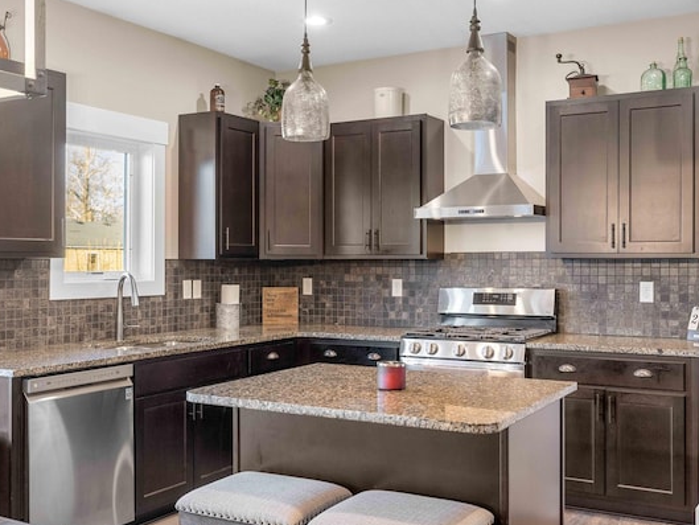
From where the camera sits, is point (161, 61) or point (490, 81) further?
point (161, 61)

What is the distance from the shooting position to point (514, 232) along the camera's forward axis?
5187 millimetres

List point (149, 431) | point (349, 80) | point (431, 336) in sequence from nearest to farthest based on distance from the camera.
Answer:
point (149, 431) < point (431, 336) < point (349, 80)

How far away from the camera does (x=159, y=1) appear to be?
4.44m

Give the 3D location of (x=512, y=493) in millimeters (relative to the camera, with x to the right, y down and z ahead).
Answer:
(508, 723, 2507)

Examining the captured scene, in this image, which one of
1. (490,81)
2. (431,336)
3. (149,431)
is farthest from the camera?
(431,336)

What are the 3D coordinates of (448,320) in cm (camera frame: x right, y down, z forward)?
(66, 39, 537)

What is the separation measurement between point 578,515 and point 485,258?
174cm

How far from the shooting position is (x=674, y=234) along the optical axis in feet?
14.3

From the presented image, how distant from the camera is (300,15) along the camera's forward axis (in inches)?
185

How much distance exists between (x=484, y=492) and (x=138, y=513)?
2.13m

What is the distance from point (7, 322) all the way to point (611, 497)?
3250 mm

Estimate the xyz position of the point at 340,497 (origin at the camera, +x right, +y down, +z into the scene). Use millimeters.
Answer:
(-30, 756, 2576)

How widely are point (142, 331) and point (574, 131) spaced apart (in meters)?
2.84

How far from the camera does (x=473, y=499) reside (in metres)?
2.54

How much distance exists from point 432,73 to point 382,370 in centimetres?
324

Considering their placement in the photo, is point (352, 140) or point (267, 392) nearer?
point (267, 392)

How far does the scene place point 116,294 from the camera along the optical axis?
4683mm

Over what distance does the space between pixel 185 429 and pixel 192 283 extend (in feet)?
4.19

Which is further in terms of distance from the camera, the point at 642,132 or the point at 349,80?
the point at 349,80

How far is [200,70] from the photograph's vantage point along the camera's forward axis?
5360 millimetres

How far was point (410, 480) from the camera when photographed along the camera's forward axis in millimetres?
2656

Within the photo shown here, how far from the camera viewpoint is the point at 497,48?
504 cm
